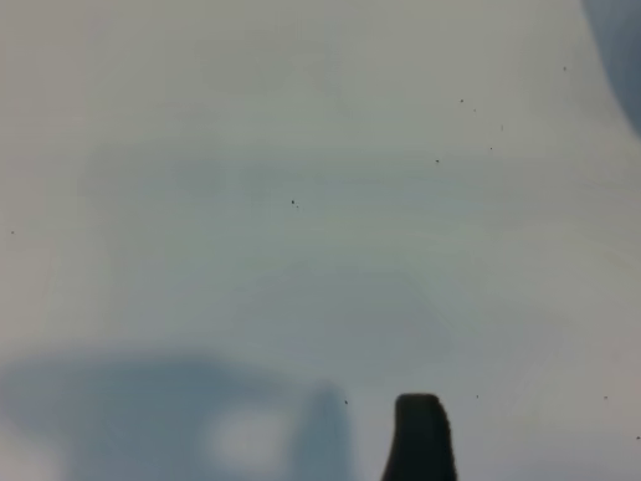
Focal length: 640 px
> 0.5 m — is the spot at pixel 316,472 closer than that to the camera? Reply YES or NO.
YES
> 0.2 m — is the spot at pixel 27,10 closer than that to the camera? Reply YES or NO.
NO
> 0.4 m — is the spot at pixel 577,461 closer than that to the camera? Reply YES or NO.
YES
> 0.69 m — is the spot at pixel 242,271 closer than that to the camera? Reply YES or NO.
YES
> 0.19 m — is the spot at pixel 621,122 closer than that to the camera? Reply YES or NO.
NO
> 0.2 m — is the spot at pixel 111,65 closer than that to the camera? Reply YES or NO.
NO
